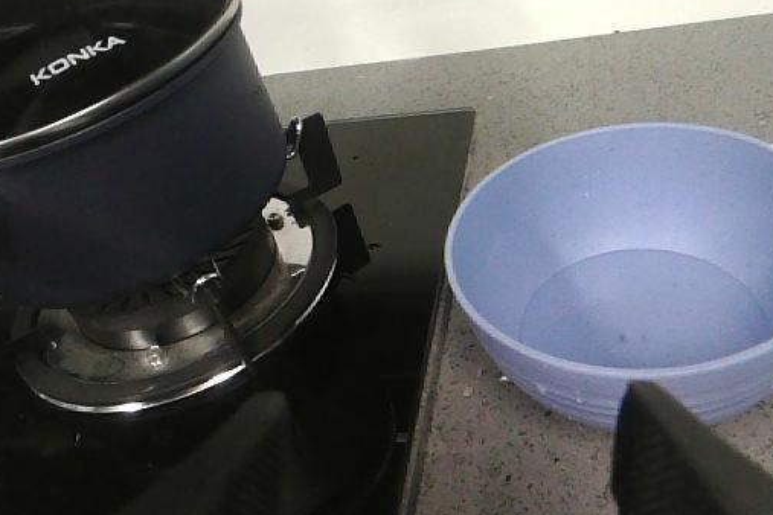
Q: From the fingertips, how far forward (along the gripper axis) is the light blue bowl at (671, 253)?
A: 24.1 centimetres
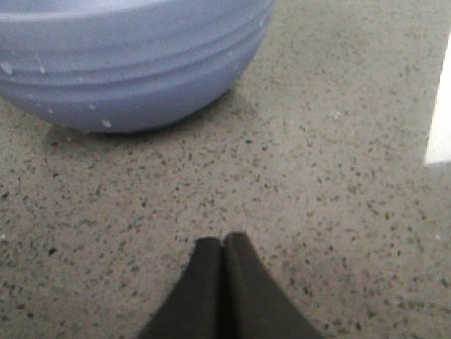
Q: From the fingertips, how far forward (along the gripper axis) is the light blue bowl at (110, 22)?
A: 5.5 centimetres
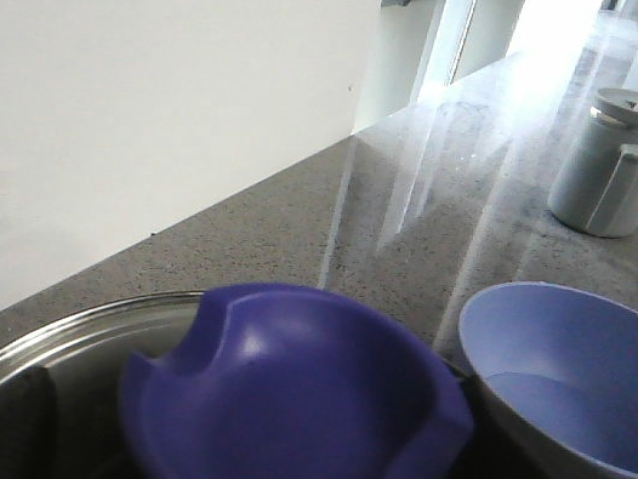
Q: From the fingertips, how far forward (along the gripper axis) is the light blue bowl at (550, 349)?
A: 25.0 centimetres
